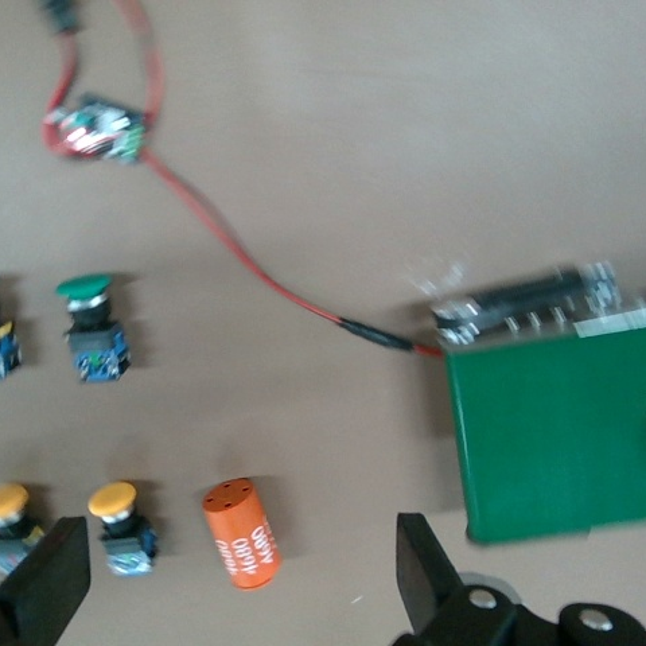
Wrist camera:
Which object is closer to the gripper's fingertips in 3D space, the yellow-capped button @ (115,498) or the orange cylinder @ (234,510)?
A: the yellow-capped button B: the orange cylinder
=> B
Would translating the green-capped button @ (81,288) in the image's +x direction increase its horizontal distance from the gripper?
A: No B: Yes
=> A
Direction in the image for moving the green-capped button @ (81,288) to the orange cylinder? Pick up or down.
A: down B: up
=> A
